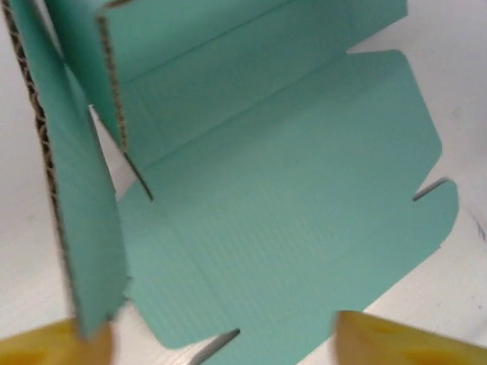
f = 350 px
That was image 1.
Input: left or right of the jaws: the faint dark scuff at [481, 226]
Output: I'm going with right.
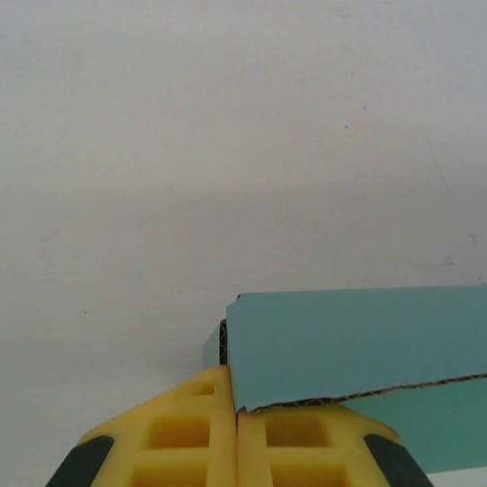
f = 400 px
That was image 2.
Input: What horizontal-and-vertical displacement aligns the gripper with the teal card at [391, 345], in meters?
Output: 0.032 m right and 0.014 m up.
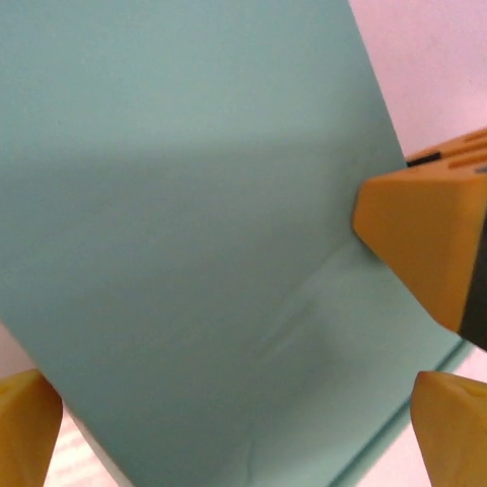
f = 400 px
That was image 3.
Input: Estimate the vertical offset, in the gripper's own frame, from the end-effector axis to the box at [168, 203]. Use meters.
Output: Looks like 0.043 m up.
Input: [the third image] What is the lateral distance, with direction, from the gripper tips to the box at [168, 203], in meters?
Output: Approximately 0.016 m left.
